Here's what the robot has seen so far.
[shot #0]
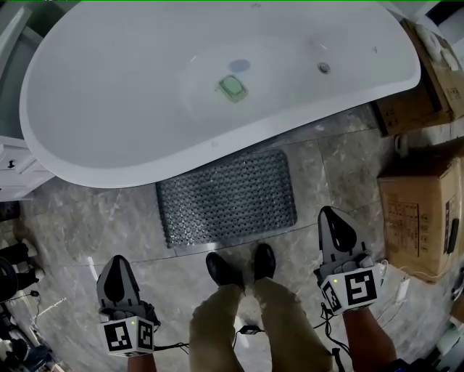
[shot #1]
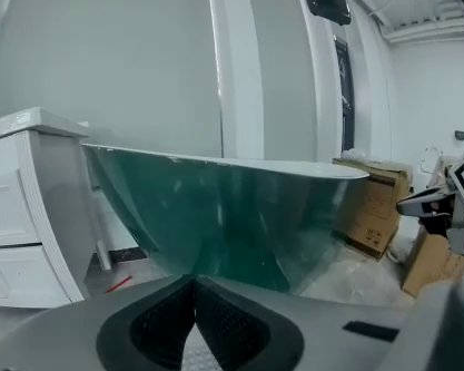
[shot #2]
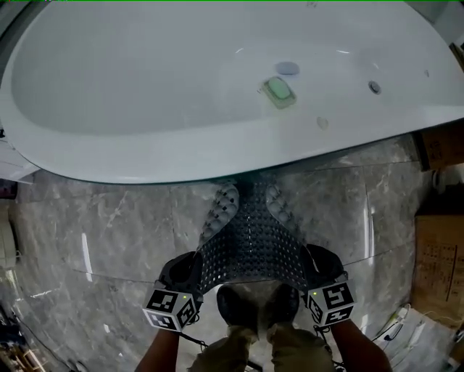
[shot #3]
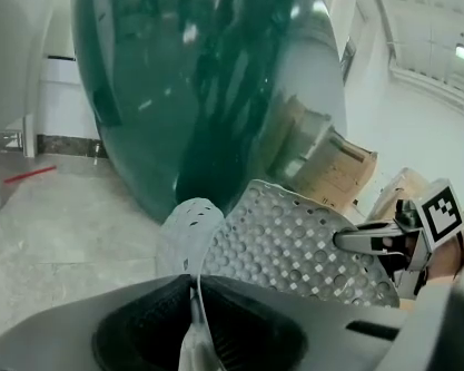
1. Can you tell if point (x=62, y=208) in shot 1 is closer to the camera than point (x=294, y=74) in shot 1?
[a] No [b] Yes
b
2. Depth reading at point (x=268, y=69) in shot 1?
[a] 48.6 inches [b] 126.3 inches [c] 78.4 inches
a
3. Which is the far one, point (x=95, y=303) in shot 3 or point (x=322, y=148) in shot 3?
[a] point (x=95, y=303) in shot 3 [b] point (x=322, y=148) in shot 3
b
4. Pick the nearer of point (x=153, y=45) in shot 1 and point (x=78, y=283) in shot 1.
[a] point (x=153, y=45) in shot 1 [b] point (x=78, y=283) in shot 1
b
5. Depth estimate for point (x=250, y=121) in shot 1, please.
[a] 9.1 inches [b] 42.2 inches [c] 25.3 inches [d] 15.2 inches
b
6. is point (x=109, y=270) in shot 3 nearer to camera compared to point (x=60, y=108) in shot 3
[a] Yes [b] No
a
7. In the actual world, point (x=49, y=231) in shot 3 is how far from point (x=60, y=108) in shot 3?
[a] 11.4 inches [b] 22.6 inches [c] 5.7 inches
b
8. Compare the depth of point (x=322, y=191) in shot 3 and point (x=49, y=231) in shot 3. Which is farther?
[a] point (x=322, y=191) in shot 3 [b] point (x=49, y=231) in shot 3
a
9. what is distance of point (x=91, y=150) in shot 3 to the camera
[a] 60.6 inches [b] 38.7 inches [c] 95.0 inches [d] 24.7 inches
d
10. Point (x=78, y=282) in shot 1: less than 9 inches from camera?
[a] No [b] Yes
a
